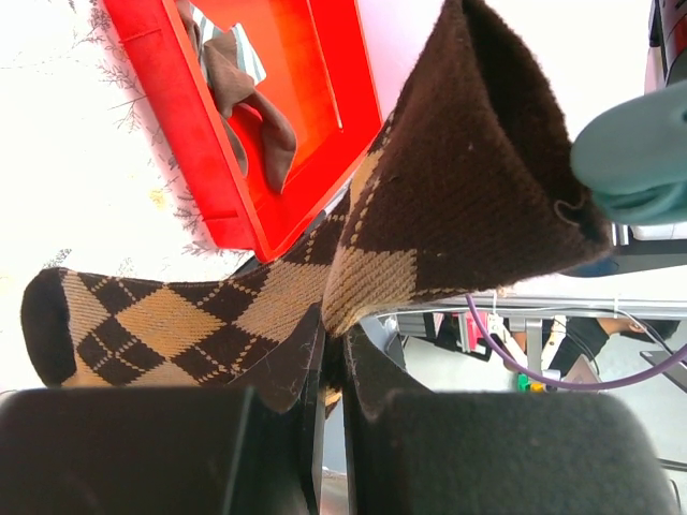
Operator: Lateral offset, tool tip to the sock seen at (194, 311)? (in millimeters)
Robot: Left 58 mm.
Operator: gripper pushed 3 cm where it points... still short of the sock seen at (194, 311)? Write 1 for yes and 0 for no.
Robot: 0
